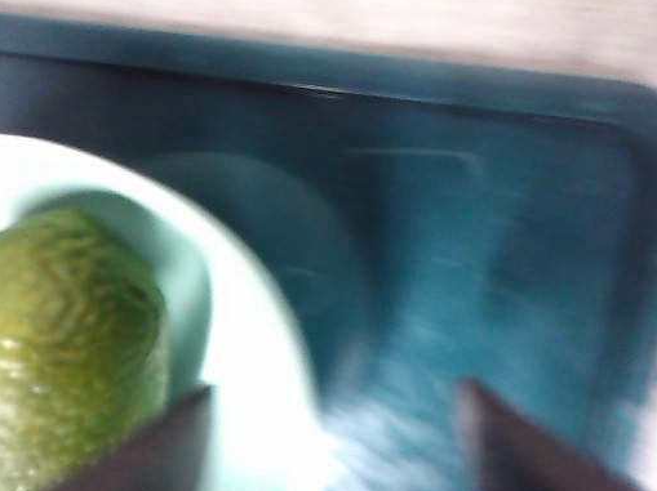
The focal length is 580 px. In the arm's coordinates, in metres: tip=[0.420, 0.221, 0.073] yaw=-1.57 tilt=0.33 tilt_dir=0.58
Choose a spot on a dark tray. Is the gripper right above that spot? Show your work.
Dark tray: pixel (452, 221)
Going straight down, the gripper lands at: (363, 358)
Error right in the image ≈ 0.022 m
Error up in the image ≈ 0.037 m
Image right, in the arm's axes = (cos(yaw), sin(yaw)) = (cos(-1.57), sin(-1.57)) = (0.001, -1.000)
Image up, in the arm's axes = (-sin(yaw), cos(yaw)) = (1.000, 0.001)
Move = error right × image right + error up × image up = 0.022 × (0.001, -1.000) + 0.037 × (1.000, 0.001) = (0.037, -0.022) m
Target = tip + move = (0.420, 0.221) + (0.037, -0.022) = (0.457, 0.199) m
Distance to move = √(0.037² + (-0.022)²) = 0.043 m
Lined up (within 0.02 m)? 0.043 ≥ 0.02, so no
